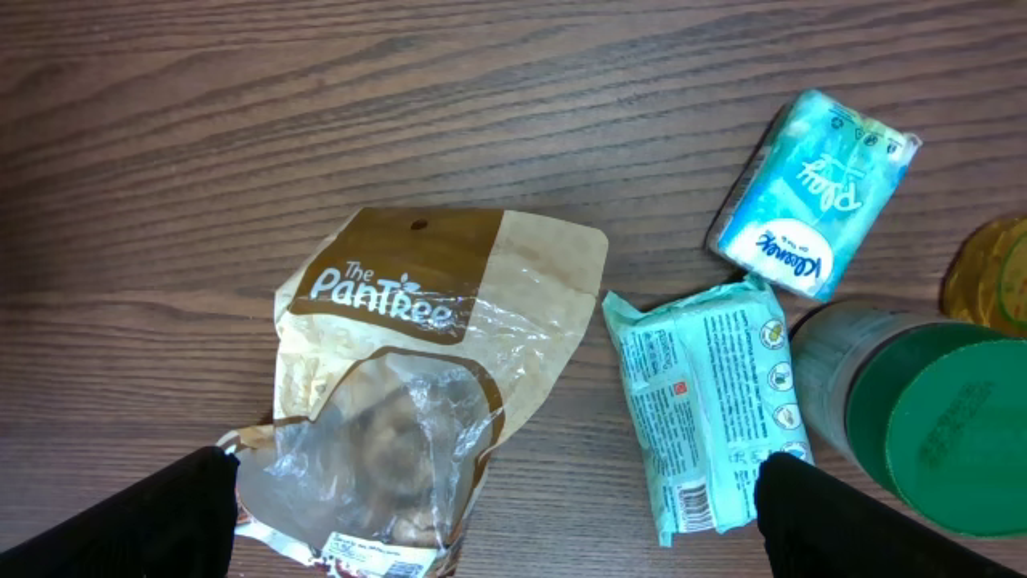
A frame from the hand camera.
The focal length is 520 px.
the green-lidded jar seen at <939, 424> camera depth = 16.3 cm
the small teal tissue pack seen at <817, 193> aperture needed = 5.5 cm
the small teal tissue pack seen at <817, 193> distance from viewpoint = 21.0 cm
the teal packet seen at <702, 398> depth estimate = 22.7 cm
